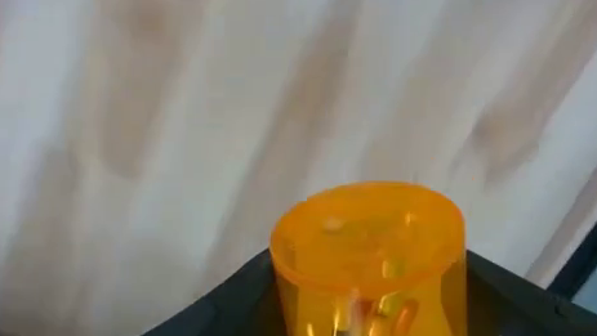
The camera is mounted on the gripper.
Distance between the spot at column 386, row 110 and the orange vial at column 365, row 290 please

14.9 centimetres

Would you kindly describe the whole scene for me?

A see-through orange cylindrical container is at the bottom of the photo, with dark gripper parts on either side of it. Behind it is a blurry, pale surface with brownish streaks running diagonally, and there is a dark area at the right edge.

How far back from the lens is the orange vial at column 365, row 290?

7.2 centimetres

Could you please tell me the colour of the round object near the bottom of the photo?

Bright orange

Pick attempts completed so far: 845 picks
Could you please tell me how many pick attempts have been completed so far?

So far, 845 picks have been completed.

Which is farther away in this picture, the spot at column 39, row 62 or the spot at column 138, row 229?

the spot at column 138, row 229

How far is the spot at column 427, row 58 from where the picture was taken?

20.2 centimetres

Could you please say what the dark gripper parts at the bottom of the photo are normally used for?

They are normally used for grasping and holding objects.

